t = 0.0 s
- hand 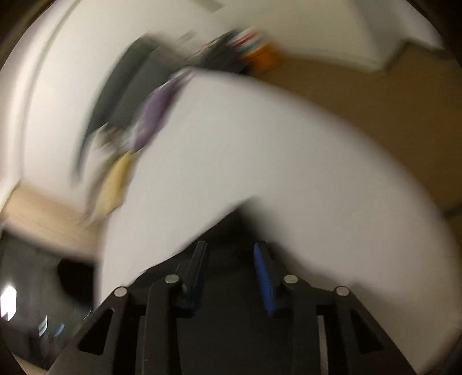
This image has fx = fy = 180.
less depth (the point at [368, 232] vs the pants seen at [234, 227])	point at [368, 232]
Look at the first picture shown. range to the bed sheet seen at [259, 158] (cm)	16.5
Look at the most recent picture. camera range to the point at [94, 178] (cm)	112.2
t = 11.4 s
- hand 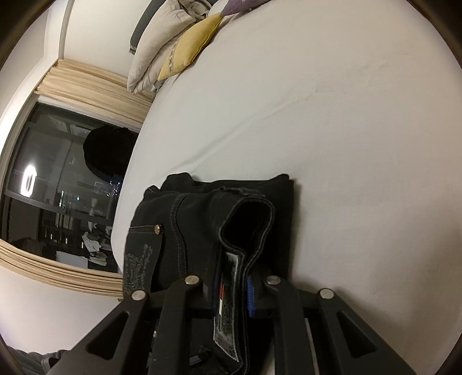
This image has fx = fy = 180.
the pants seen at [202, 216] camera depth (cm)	15.1
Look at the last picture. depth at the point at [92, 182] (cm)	197.4
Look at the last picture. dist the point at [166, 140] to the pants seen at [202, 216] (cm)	37.0
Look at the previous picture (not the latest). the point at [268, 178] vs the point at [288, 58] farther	point at [288, 58]
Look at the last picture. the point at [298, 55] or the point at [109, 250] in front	point at [298, 55]
